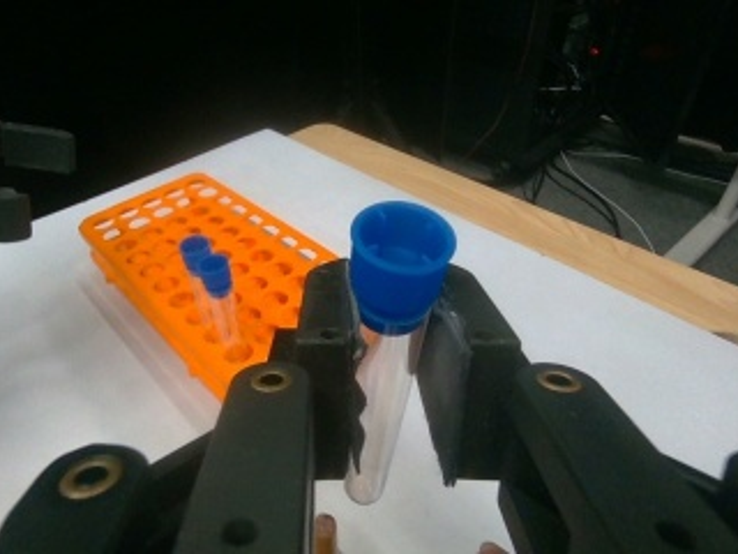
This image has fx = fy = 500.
In camera coordinates, pixel <575, 167> has a depth of 189 cm.
The distance between the camera and the orange rack at <160, 248> comes out to 38 cm.
In camera coordinates, pixel <736, 174> has a depth of 146 cm.
Between pixel <709, 86> and pixel <501, 86>, the one closer to the camera is pixel <501, 86>.
Depth-wise, of pixel <596, 213> and pixel <211, 61>, the nearer is pixel <211, 61>.
